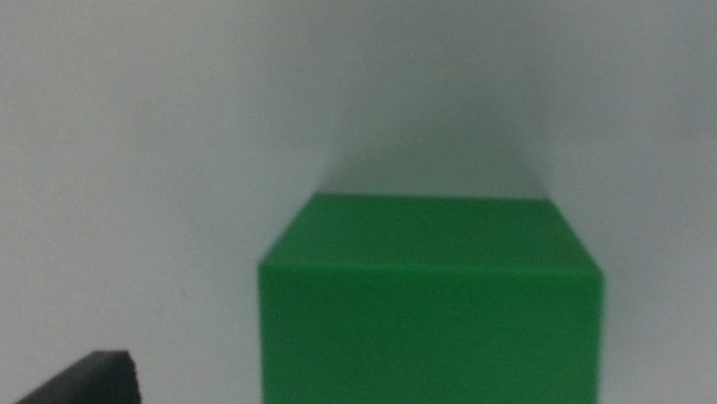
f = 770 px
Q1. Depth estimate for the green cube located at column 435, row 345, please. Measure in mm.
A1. 125 mm

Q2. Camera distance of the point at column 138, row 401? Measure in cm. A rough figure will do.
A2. 13 cm

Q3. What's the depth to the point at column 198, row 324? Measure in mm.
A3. 173 mm

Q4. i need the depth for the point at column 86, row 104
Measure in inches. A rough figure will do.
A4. 7 in

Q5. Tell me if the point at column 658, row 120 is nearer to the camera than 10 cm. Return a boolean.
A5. false

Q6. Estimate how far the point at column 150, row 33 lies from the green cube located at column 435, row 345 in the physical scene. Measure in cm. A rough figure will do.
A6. 9 cm

